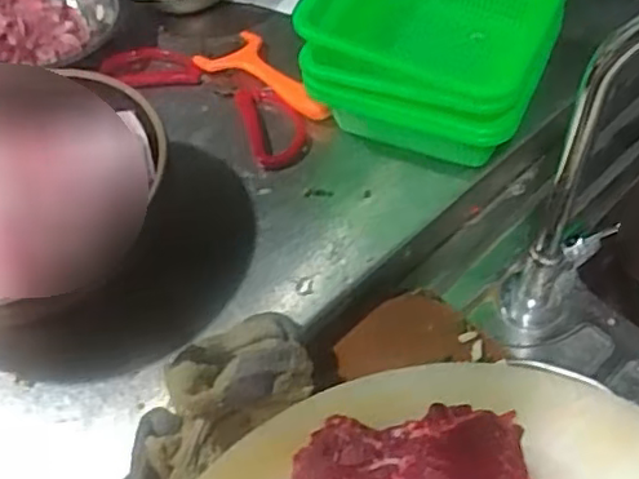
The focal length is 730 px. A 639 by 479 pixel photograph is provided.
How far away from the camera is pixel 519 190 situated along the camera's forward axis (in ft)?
2.124

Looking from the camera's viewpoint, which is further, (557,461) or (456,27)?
(456,27)

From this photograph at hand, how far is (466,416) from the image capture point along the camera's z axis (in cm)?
41.7

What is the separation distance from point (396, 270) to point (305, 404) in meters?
0.148

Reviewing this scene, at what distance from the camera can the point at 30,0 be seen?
737 mm

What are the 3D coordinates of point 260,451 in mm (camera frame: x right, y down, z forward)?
(-36, 131, 461)

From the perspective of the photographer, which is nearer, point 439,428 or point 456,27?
point 439,428

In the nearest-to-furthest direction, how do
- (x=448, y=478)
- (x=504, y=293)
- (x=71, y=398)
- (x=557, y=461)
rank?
(x=448, y=478) < (x=557, y=461) < (x=71, y=398) < (x=504, y=293)

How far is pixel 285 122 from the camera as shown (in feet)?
2.205

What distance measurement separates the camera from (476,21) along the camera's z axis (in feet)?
2.048

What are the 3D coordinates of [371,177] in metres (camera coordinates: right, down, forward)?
(0.044, -0.052, 0.611)

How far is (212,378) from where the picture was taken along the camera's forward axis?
0.474 metres

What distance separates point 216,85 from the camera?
2.343 ft

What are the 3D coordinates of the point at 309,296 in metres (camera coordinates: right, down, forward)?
(-0.007, 0.042, 0.552)

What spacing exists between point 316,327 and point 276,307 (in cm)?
3.3

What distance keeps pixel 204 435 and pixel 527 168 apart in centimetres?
36.5

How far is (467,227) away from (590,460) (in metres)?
0.238

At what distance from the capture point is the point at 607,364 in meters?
0.550

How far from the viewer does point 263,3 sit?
2.651 feet

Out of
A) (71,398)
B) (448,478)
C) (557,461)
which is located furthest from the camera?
(71,398)

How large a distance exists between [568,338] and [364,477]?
0.250 metres

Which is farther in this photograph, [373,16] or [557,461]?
[373,16]

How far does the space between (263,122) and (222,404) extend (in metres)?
0.302
